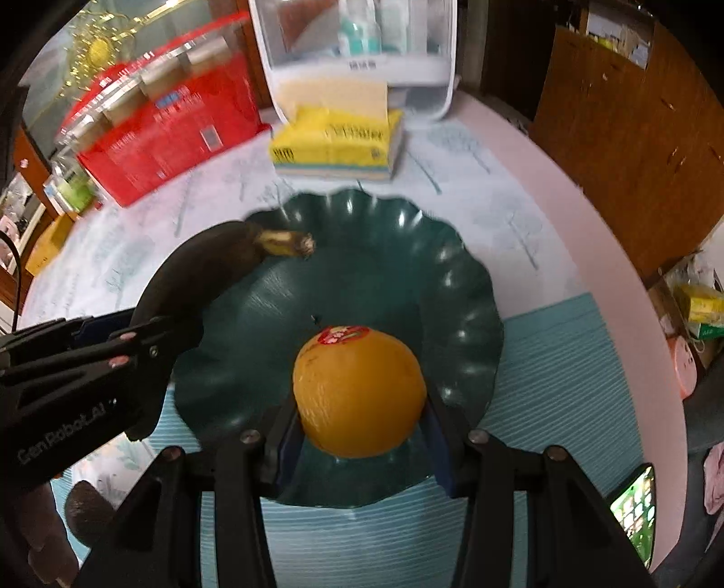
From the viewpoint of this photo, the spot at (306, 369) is 97 millimeters away.
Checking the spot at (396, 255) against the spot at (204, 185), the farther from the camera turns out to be the spot at (204, 185).
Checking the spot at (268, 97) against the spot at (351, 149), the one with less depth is the spot at (351, 149).
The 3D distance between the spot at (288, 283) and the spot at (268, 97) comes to 441 millimeters.
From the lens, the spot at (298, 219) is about 224 millimeters away.
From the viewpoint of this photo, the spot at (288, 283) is 209 millimeters away.
